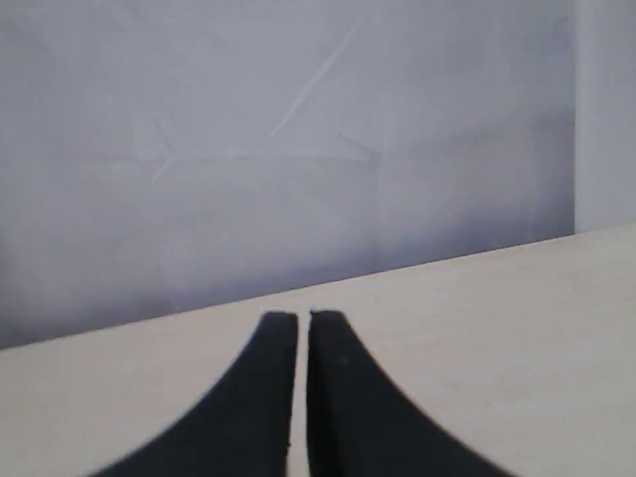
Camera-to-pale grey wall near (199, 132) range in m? 0.665 m
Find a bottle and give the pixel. not found
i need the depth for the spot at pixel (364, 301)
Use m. 0.657 m
